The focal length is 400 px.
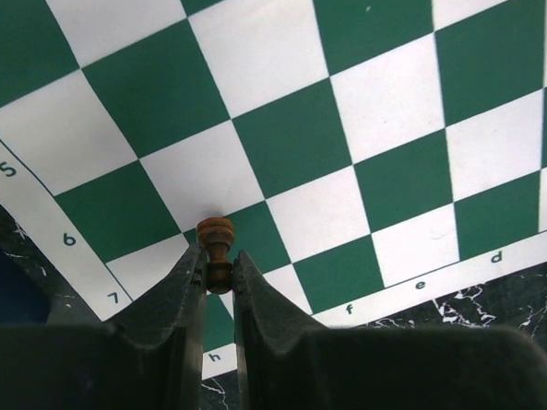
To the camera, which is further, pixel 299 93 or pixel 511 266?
pixel 511 266

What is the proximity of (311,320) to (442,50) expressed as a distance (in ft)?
0.36

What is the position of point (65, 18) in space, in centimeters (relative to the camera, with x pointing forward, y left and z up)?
(11.4, 6.3, 5.7)

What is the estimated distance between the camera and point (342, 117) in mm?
150

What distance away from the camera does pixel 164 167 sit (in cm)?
14.6

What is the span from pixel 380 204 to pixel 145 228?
3.88 inches

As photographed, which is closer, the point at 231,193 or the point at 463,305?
the point at 231,193

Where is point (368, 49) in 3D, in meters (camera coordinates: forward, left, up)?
(0.138, -0.031, 0.052)

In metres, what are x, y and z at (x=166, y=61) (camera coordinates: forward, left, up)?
(0.126, 0.035, 0.047)

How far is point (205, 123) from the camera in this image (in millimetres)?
140

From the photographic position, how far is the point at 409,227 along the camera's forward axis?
0.604 ft

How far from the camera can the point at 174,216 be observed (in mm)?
158

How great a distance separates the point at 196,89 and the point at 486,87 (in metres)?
0.10

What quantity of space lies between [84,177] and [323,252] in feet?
0.35

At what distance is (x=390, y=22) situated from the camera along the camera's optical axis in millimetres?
135

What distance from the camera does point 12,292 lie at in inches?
5.88

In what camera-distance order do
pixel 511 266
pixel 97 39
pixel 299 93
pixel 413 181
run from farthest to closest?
pixel 511 266 → pixel 413 181 → pixel 299 93 → pixel 97 39

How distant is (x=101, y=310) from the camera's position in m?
0.18

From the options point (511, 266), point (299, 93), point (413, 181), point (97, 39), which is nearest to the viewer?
point (97, 39)

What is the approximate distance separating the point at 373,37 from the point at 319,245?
8.7 cm

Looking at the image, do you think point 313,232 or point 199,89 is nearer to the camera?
point 199,89

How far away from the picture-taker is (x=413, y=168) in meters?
0.17

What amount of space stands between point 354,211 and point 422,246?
4.2 centimetres
